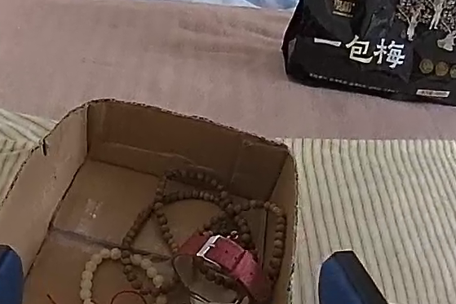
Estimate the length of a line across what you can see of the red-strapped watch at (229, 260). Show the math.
True size: about 5.8 cm
Endpoints: (191, 237), (271, 286)
Size in pixels = sqrt((271 - 191)^2 + (286 - 237)^2) = 94 px
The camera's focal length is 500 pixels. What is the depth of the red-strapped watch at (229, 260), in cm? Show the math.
Distance from the camera = focal length * true size / size in pixels = 500 * 5.8 / 94 = 30.9 cm
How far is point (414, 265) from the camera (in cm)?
35.5
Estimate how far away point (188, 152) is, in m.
0.39
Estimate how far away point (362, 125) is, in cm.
49.6
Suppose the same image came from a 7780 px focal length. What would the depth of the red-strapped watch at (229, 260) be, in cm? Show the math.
Distance from the camera = focal length * true size / size in pixels = 7780 * 5.8 / 94 = 480.0 cm
